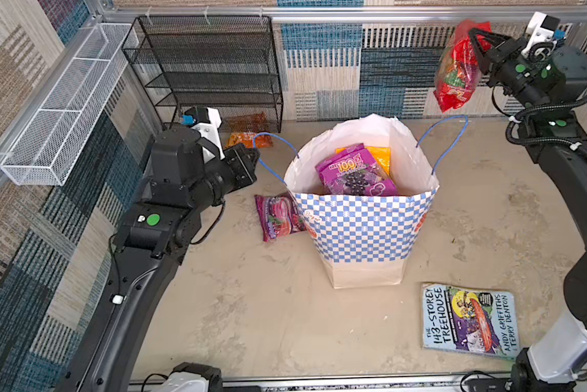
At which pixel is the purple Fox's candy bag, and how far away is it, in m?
(279, 217), 0.980 m
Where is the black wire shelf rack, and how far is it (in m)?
(228, 65), 1.117 m
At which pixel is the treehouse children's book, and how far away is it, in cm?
(455, 317), 83.0 cm
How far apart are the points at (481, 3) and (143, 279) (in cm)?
96.4
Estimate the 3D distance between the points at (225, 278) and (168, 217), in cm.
48.9
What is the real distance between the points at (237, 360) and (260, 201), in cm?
37.2
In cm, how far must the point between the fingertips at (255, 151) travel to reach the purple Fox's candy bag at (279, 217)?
31.0
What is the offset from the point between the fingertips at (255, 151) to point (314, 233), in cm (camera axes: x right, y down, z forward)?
10.5, 16.2, 7.3
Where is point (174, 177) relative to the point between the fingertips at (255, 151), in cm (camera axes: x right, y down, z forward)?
-6.1, 3.8, -21.6
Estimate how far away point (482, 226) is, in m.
1.004
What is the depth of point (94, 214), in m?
0.928
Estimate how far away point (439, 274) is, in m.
0.930
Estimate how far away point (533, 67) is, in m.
0.674
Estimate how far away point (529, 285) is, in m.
0.904
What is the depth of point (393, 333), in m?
0.837
